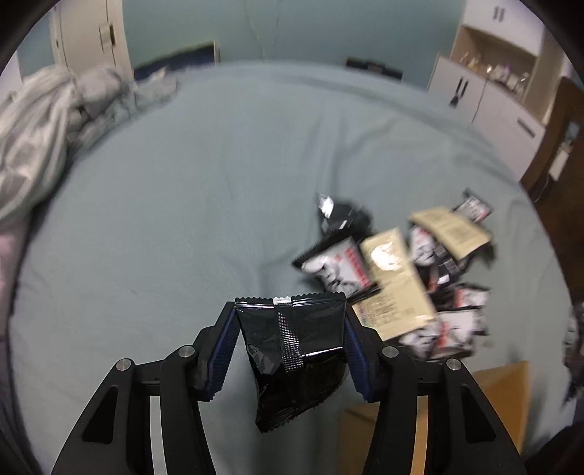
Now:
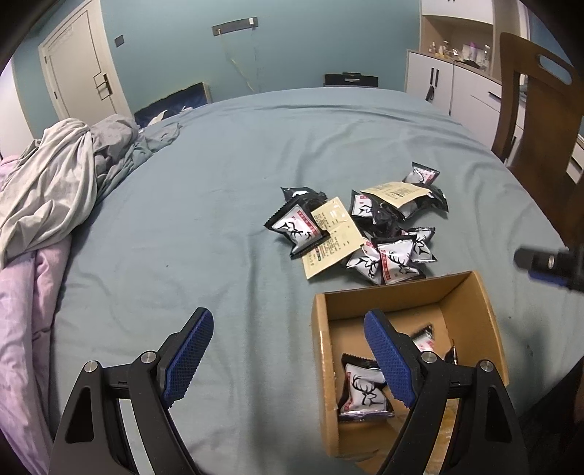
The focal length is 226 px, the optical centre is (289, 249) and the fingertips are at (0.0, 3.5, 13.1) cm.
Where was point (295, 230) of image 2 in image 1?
[338, 280]
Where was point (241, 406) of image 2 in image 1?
out of view
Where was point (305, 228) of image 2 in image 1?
[352, 278]
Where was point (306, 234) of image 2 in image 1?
[352, 288]
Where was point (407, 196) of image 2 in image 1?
[469, 243]
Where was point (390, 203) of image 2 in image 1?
[452, 248]
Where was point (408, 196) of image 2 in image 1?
[471, 243]
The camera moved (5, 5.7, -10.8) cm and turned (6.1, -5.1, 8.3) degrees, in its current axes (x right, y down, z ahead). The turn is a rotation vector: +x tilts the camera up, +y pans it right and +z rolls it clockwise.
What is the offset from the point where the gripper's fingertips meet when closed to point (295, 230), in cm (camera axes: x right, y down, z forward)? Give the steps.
Match in image 1: (338, 280)
Lens distortion: small
With the camera's turn undone = (338, 280) rotated by (-6.1, 5.1, -8.3) degrees = (367, 297)
Shift in x = 367 - 295 = 72 px
Pixels from centre = 367 - 289 = 78 px
Depth = (focal length × move right - pixels from centre × move ahead) / shift = (226 × 5 - 78 × (-10.8)) / 72 = (1130 - (-842.4)) / 72 = 1972.4 / 72 = 27.4 cm
Right of the camera = (x - centre x) × depth / focal length = (295 - 289) × 27.4 / 226 = 0.7 cm
Down from the camera = (y - centre y) × depth / focal length = (230 - 249) × 27.4 / 226 = -2.3 cm
From the fingertips = (right, down, depth) - fingertips = (0.7, -2.3, 27.4) - (0.0, 3.5, 13.1) = (0.7, -5.8, 14.3) cm
Between the fingers? no
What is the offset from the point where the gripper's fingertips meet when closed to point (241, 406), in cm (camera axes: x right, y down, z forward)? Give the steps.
Match in image 1: out of view, so can't triangulate
Estimated depth ≈ 18.3 cm
Right of the camera ≈ -4.8 cm
Down from the camera ≈ 15.8 cm
From the fingertips = (right, down, depth) - fingertips = (-4.8, 15.8, 18.3) - (0.0, 3.5, 13.1) = (-4.8, 12.3, 5.2) cm
Between the fingers? no
